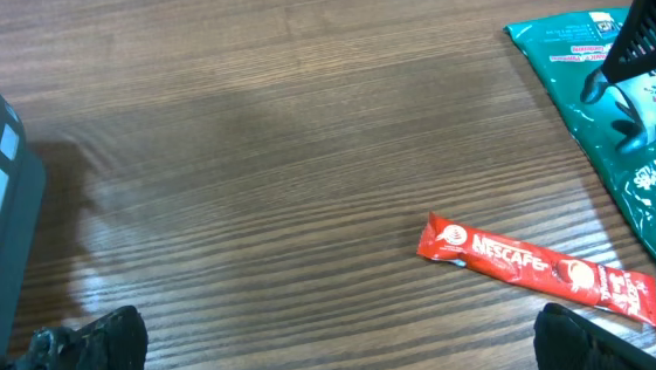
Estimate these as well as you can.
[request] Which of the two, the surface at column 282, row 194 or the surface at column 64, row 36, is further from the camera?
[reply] The surface at column 64, row 36
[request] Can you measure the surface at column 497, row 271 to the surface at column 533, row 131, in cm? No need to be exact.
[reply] 13cm
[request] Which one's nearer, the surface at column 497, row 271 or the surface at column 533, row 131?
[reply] The surface at column 497, row 271
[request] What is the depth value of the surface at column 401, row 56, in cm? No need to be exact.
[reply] 35cm
